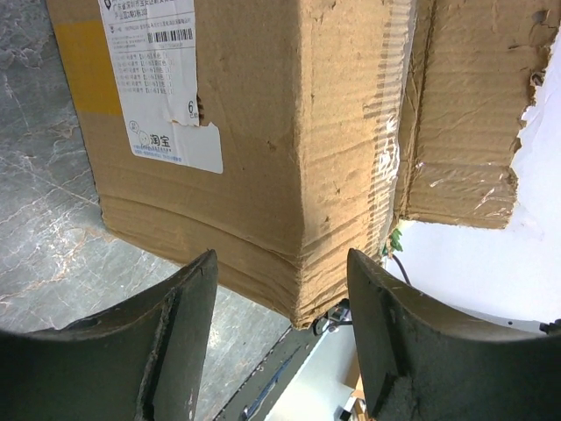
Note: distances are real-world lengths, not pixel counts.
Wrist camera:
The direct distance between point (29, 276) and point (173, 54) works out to 18 cm.
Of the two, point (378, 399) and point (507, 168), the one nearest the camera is point (378, 399).
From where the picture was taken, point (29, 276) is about 22 cm away.
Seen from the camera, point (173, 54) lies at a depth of 15 cm.
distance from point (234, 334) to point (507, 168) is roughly 34 cm
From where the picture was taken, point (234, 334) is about 43 cm away.
